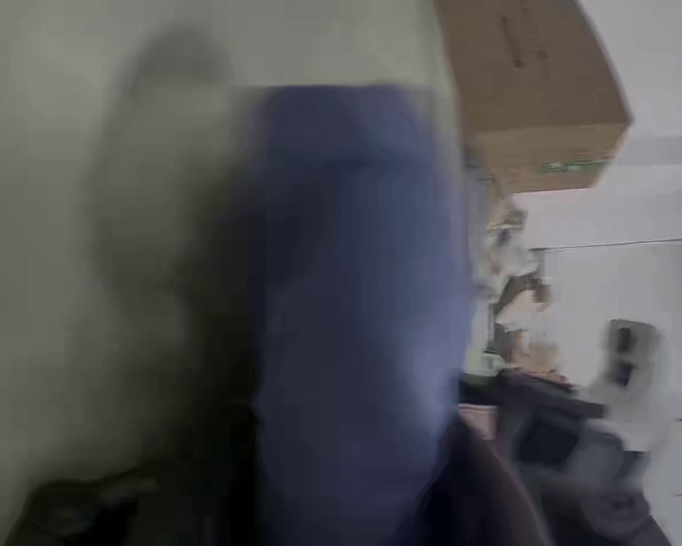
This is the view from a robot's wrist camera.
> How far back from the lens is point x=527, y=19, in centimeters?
63.4 centimeters
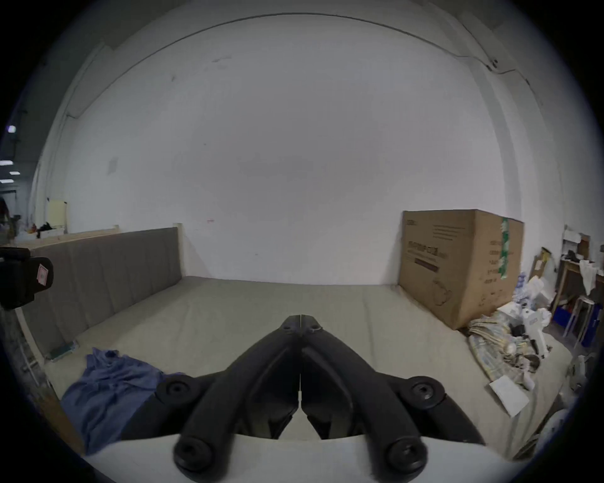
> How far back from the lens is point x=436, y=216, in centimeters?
71.1 centimeters
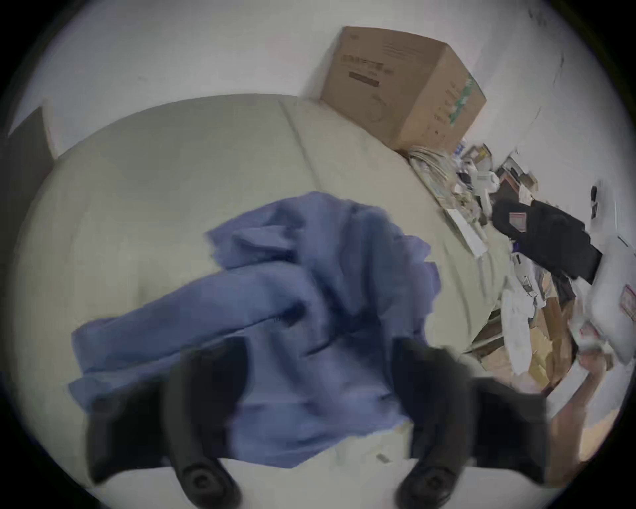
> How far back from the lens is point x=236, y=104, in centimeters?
51.3 centimeters
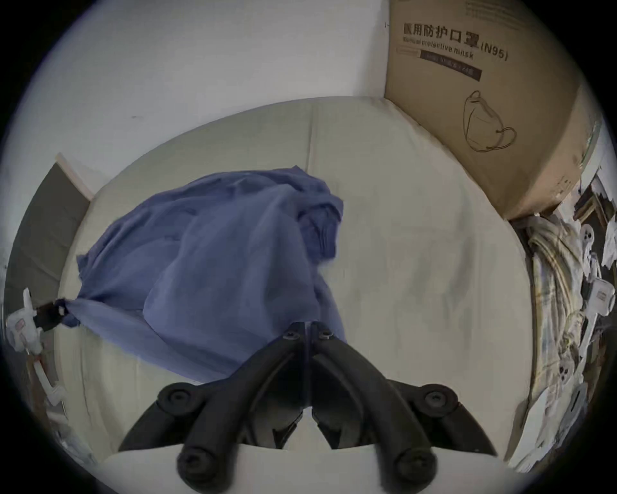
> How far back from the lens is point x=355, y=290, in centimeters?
17.8 centimeters
